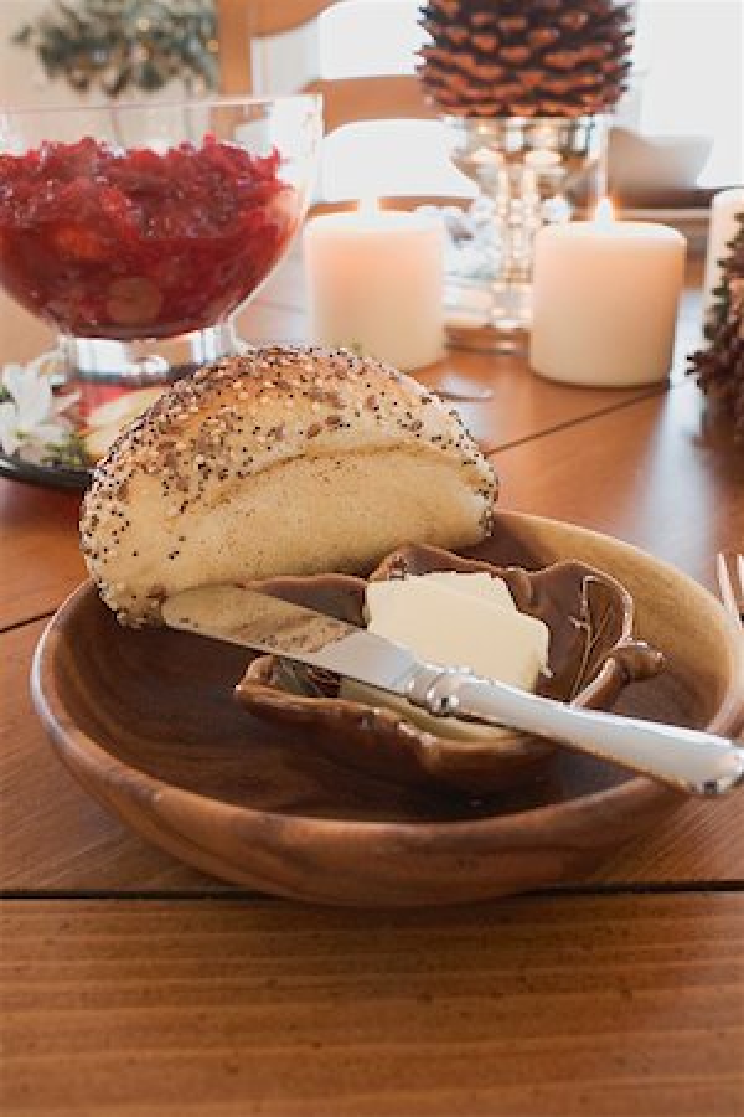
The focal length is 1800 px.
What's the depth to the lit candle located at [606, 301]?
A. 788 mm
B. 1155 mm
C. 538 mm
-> A
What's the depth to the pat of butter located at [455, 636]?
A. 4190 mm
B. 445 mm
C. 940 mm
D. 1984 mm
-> B
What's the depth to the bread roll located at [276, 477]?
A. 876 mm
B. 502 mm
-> B
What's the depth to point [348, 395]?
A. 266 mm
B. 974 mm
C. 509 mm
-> C
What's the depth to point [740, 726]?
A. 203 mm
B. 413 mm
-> B
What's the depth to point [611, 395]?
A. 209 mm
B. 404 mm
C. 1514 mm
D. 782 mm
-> D
